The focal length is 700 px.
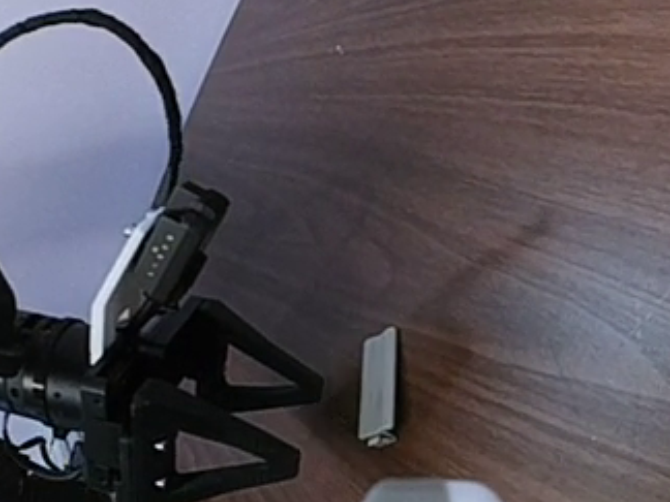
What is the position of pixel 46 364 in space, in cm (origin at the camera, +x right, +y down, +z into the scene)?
(-14.3, 5.3, 32.3)

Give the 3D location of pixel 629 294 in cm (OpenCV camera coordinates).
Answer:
(11.0, 1.5, 24.7)

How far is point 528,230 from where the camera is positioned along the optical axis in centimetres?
30.1

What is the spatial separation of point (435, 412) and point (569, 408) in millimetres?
74

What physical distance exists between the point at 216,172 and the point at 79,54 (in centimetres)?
24.6

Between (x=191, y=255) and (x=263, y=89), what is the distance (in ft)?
1.056

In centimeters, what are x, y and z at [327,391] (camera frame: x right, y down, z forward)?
(-0.4, 7.7, 38.0)

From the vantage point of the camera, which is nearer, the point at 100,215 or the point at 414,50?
the point at 414,50

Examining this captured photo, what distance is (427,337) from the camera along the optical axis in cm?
33.1

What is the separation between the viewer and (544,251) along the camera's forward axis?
0.948 feet

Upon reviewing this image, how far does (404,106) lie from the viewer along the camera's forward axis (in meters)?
0.412

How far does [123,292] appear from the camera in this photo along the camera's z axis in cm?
30.5

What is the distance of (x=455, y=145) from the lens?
36.0 centimetres

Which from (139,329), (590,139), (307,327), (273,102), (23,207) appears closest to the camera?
(590,139)

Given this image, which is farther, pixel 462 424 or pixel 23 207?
pixel 23 207

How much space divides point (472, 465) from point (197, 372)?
0.540 feet

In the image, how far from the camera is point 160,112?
0.769 meters

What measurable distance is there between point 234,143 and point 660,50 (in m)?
0.401

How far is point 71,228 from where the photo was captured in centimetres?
74.7

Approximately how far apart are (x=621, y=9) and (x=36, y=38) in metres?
0.610

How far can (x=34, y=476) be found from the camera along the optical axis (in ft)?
1.870

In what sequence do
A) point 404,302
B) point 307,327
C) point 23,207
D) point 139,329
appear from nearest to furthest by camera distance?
point 139,329
point 404,302
point 307,327
point 23,207

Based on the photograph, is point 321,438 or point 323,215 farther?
point 323,215
